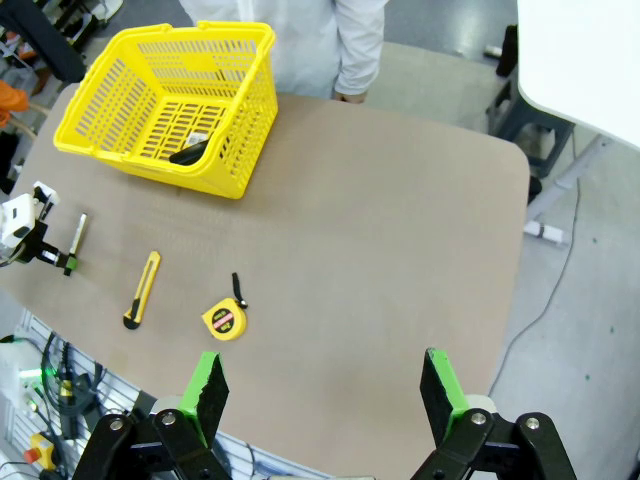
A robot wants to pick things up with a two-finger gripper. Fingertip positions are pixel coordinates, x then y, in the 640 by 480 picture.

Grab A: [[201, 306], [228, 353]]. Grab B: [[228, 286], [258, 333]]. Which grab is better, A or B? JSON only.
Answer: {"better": "A", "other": "slips"}

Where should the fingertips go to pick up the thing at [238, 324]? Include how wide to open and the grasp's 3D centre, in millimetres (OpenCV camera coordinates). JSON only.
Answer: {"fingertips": [[228, 346], [235, 293]], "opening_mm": 84, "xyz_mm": [-138, 109, 548]}

